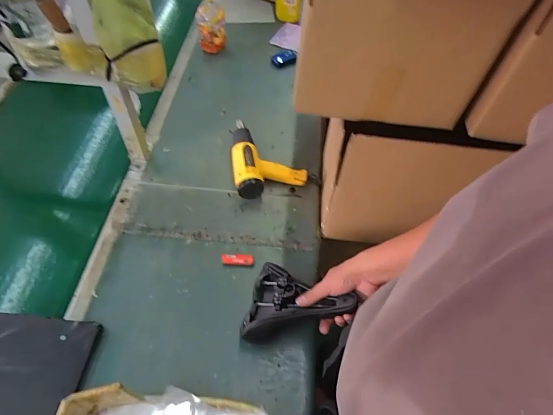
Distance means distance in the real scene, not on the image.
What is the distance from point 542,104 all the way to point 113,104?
2.880 ft

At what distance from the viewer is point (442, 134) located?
0.663 meters

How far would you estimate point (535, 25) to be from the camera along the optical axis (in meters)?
0.491

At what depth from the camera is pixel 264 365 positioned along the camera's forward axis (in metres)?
0.738

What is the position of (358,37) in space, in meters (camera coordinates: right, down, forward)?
(0.128, -0.267, 0.554)

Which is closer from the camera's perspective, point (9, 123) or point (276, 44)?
point (9, 123)

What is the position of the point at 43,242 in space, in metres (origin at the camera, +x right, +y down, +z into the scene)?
(-0.788, 0.118, 1.223)

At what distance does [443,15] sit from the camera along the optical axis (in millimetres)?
523

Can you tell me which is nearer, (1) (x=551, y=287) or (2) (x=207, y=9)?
(1) (x=551, y=287)

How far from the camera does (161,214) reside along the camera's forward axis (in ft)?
2.966

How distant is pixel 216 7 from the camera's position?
121.9cm

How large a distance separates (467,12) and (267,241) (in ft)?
1.994

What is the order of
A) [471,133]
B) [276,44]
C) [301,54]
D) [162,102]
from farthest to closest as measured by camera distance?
[276,44], [162,102], [471,133], [301,54]

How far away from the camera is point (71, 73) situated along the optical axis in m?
0.784

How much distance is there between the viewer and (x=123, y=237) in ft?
2.857

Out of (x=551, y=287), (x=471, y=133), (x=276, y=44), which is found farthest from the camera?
(x=276, y=44)

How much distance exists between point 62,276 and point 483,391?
1352mm

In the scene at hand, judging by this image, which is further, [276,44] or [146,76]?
[276,44]

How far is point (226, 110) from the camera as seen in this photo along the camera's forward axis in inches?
44.70

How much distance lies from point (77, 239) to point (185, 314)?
2.346ft

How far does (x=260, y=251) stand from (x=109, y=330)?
1.181 ft

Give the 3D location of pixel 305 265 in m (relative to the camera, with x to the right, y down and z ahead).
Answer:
(0.069, 0.136, 0.867)

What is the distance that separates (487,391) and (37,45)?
916 mm
